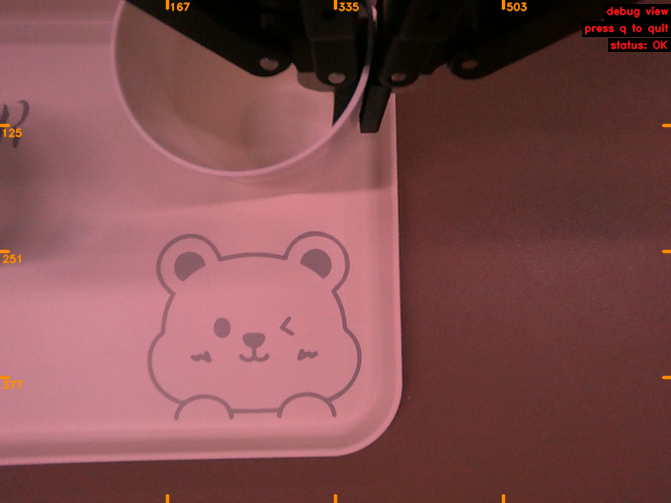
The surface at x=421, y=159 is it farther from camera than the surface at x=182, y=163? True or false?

true

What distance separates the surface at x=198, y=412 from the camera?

The surface at x=198, y=412 sits 0.196 m from the camera.

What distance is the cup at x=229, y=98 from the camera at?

Seen from the camera, the cup at x=229, y=98 lies at a depth of 0.194 m.

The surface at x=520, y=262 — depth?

In camera coordinates, the surface at x=520, y=262 has a depth of 0.204 m.

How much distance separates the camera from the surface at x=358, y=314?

Measured from the camera, the surface at x=358, y=314 is 0.199 m away.

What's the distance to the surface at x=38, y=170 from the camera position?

The distance from the camera to the surface at x=38, y=170 is 0.198 m.

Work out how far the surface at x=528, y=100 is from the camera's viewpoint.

The surface at x=528, y=100 sits 0.206 m from the camera.

